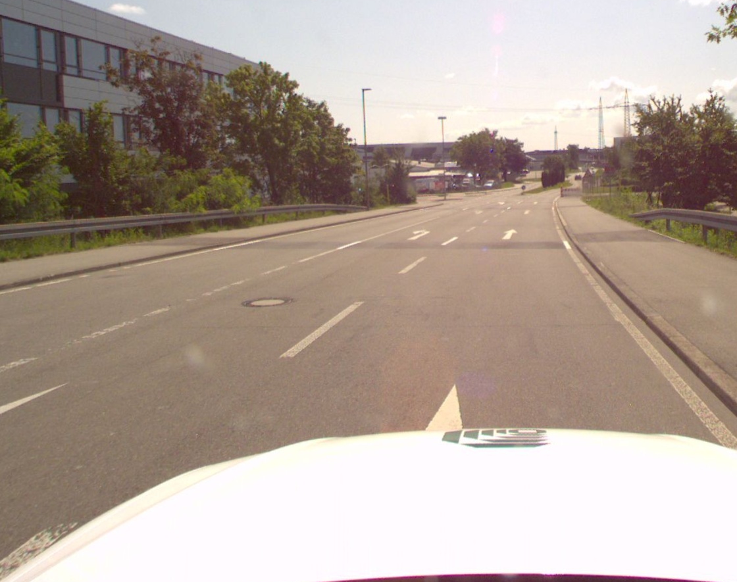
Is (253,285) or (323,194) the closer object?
(253,285)

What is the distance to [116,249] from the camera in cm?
1774

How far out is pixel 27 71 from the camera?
121 ft

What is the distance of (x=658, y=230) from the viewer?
17751 mm

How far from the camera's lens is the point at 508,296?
898cm

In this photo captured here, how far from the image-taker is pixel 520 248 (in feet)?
52.8

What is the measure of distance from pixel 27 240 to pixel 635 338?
1528 cm

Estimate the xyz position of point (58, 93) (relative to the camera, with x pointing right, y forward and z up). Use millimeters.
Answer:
(-17227, 39133, 11368)

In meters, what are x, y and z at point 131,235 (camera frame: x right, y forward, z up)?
(-6.93, 21.06, 1.81)

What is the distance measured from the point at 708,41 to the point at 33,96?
36579mm

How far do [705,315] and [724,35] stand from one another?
743cm

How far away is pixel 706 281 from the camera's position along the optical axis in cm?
845

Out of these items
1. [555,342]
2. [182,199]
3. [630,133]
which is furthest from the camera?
[630,133]

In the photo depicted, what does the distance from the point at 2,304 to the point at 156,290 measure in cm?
192

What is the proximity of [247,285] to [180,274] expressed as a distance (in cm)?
247

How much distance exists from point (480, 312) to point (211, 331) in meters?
3.07

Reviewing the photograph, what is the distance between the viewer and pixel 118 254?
53.9 ft

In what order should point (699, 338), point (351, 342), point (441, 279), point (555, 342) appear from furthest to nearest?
point (441, 279) → point (351, 342) → point (555, 342) → point (699, 338)

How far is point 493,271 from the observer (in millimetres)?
11675

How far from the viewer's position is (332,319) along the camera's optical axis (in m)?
7.80

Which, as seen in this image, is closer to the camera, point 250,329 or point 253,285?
point 250,329

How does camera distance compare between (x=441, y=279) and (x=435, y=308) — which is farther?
(x=441, y=279)

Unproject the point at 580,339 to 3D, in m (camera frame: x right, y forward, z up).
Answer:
(2.12, 6.19, -0.49)
